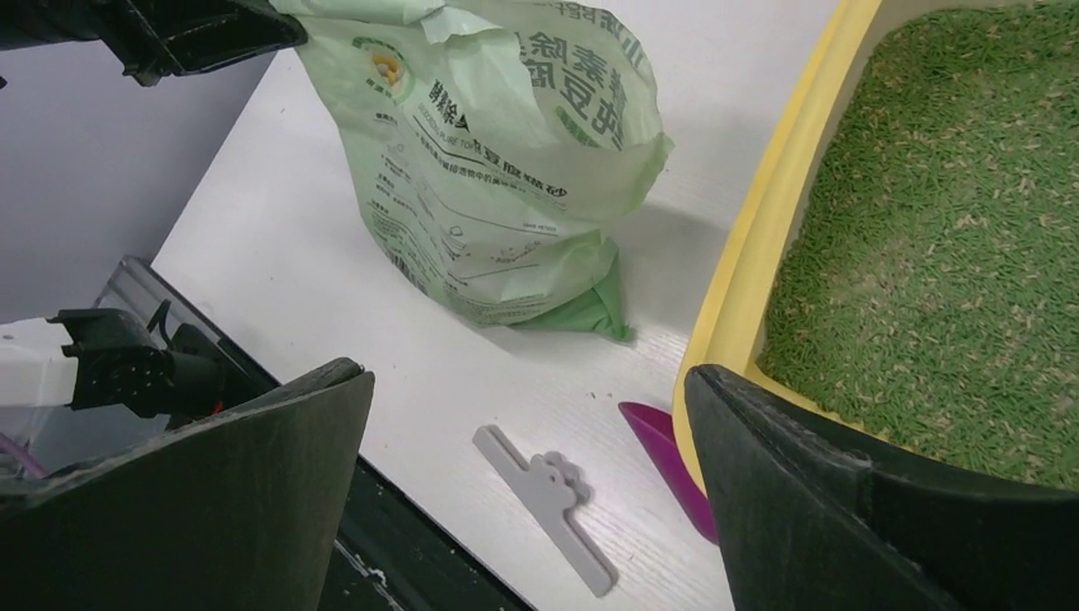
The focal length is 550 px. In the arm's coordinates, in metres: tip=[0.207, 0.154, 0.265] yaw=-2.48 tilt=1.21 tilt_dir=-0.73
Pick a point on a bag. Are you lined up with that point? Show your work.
Bag: at (489, 94)
Where the gripper would land if lowered straight down: (692, 431)
Error right in the picture ~ -0.047 m
Error up in the picture ~ 0.142 m
Picture right, in the arm's axes = (cos(yaw), sin(yaw)) = (cos(-2.48), sin(-2.48)) = (-0.789, -0.614)
Picture up, in the arm's axes = (-sin(yaw), cos(yaw)) = (0.614, -0.789)
Move = error right * picture right + error up * picture up = -0.047 * (-0.789, -0.614) + 0.142 * (0.614, -0.789) = (0.124, -0.083) m
Goal = tip + move = (0.207, 0.154) + (0.124, -0.083) = (0.331, 0.071) m
Length of the move = sqrt(0.124**2 + (-0.083)**2) = 0.149 m
Lined up (within 0.02 m)? 0.149 >= 0.02, so no
